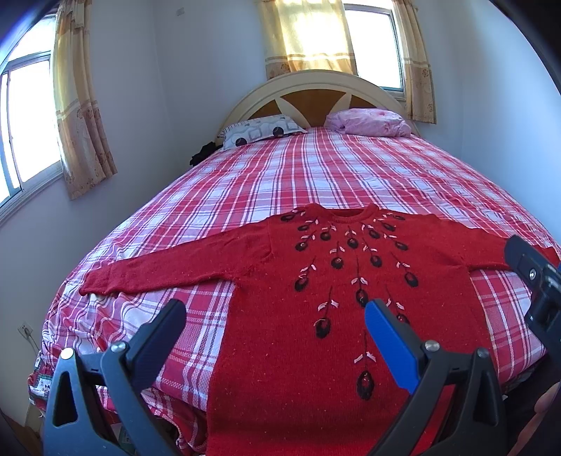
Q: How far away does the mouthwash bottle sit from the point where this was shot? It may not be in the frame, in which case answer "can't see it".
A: can't see it
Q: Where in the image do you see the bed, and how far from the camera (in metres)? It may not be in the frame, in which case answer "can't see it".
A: (281,168), 0.772 m
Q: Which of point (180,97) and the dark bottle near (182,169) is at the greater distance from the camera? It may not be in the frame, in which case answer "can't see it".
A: can't see it
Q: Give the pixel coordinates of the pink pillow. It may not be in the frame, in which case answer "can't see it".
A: (368,121)
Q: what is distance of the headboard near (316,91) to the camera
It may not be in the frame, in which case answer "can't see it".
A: 1.472 m.
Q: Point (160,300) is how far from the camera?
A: 0.318 m.
